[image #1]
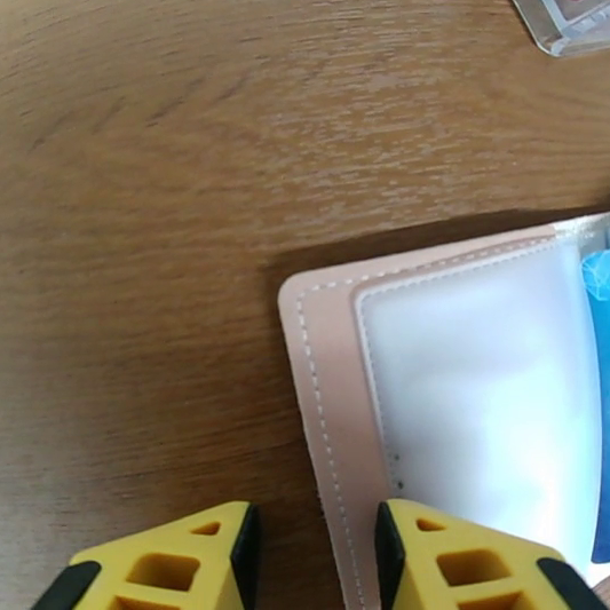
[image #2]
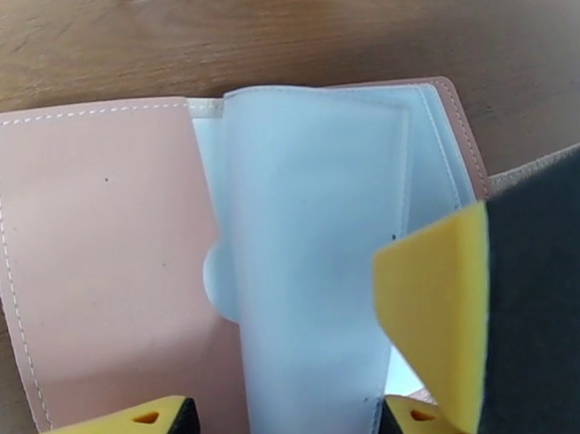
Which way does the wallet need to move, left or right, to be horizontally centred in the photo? right
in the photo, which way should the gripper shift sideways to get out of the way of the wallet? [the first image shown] left
